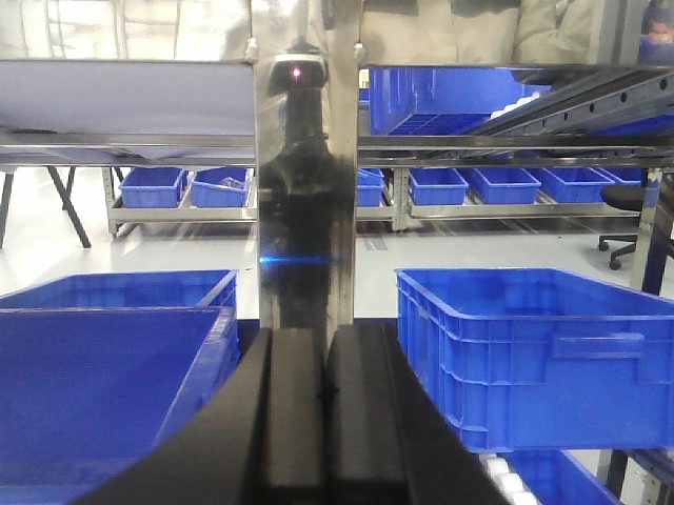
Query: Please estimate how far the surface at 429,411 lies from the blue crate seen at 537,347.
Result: The surface at 429,411 and the blue crate seen at 537,347 sit about 0.548 metres from each other.
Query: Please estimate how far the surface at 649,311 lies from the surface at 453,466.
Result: The surface at 649,311 and the surface at 453,466 sit about 0.778 metres from each other.
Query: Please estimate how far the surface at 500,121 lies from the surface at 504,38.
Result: The surface at 500,121 and the surface at 504,38 sit about 0.388 metres from each other.
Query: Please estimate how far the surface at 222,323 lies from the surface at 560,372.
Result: The surface at 222,323 and the surface at 560,372 sit about 0.378 metres from each other.
